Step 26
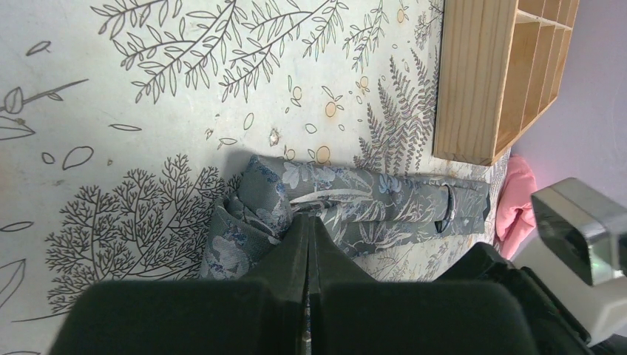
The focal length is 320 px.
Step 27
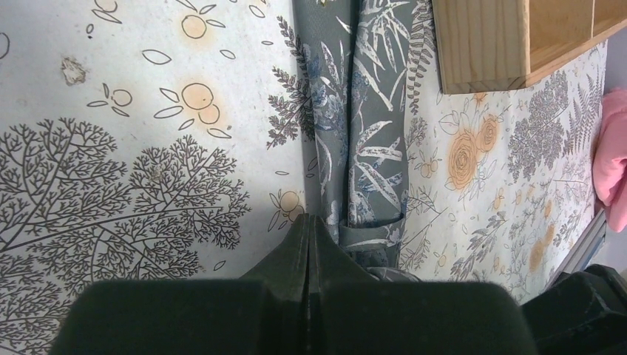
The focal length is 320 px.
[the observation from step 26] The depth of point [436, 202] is 27.2 cm.
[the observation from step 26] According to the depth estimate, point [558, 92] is 56.4 cm from the camera.
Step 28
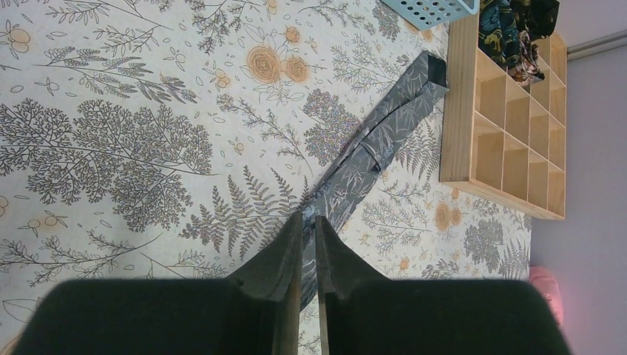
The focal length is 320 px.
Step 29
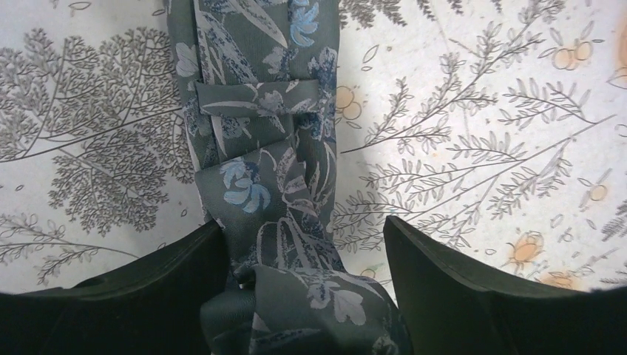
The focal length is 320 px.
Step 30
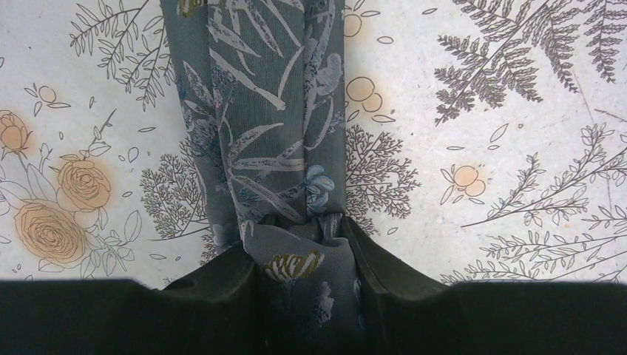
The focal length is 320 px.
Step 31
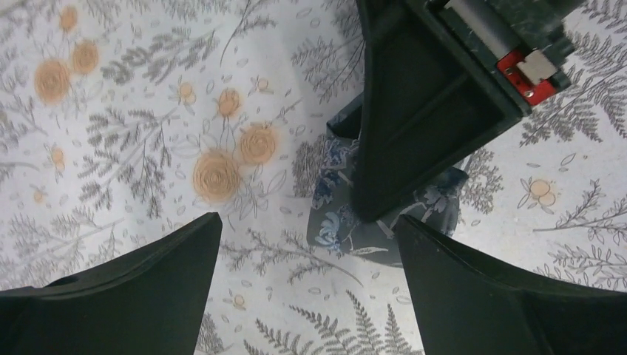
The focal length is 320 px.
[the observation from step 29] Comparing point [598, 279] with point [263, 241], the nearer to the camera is point [263, 241].
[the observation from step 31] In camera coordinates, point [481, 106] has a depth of 11.5 cm.
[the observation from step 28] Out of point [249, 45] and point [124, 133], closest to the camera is point [124, 133].
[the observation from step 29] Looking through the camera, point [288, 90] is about 11.8 cm away.
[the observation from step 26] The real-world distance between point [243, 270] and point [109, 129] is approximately 6.7 cm.
